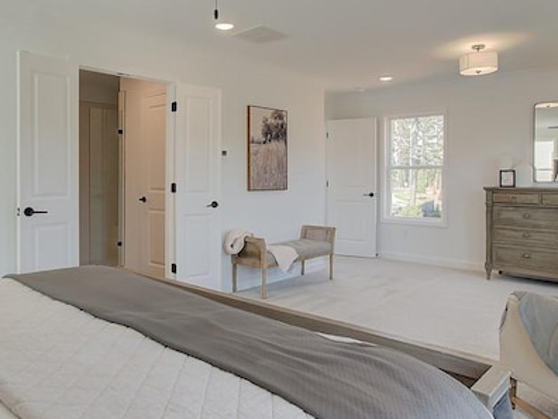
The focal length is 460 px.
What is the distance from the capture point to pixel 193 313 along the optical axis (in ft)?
5.28

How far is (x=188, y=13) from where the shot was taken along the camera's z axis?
349 cm

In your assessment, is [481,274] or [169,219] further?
[481,274]

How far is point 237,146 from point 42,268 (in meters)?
2.38

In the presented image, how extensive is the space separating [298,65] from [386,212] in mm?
2811

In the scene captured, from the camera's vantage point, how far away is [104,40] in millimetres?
3786

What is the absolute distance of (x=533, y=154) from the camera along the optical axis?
561 cm

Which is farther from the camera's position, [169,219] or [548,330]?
[169,219]

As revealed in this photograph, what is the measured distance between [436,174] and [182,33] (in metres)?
4.12

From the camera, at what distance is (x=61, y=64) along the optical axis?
3422mm

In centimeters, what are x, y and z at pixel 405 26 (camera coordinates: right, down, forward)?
(107, -156, 384)

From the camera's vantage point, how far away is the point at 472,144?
607 centimetres

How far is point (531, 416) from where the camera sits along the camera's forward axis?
240 centimetres

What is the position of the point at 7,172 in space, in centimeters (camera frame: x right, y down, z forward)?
(-196, -27, 327)

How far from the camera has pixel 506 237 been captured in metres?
5.35

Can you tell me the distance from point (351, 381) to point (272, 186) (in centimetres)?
438

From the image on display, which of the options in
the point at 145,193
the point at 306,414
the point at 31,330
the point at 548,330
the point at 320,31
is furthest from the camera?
the point at 145,193

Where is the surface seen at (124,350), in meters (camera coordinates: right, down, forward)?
(-0.43, 0.39, 1.30)

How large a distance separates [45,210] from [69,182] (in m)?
0.29

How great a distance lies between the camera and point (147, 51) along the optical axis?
4100 mm

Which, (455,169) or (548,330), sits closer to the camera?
(548,330)

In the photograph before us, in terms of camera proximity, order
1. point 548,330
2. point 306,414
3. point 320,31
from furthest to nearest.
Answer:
point 320,31 > point 548,330 > point 306,414

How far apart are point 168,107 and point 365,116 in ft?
12.1
